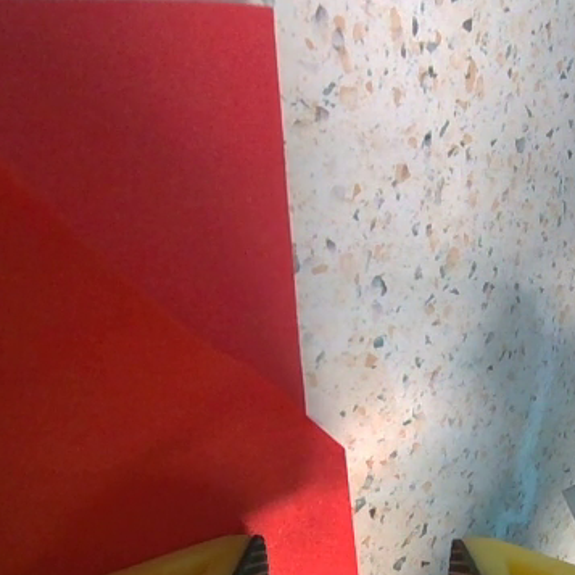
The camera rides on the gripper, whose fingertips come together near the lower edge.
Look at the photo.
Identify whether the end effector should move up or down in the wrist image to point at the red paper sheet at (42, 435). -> Looks like up.
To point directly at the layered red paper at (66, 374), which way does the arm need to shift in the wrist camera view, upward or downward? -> In the picture, up.
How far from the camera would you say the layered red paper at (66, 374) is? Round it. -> It's roughly 3 in from the lens.
